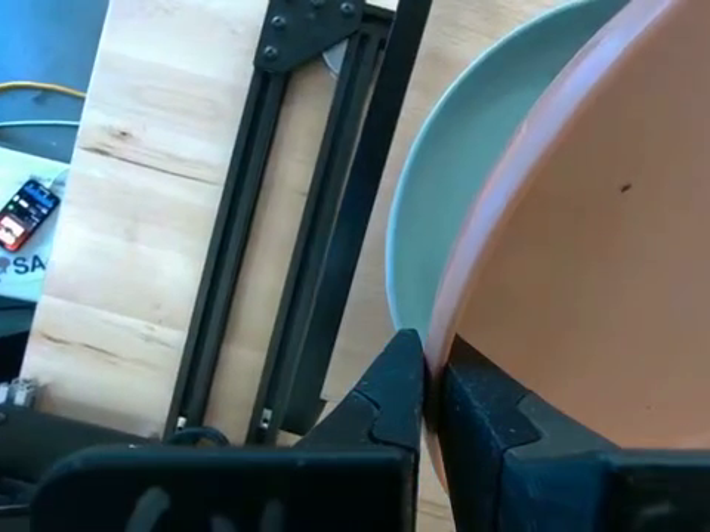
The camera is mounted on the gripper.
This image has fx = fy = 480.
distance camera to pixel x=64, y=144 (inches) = 45.8
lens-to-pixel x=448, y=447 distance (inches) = 3.3
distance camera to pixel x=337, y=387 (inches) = 7.7
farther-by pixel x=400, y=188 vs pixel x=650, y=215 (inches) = 2.0
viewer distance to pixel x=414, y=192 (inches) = 6.5
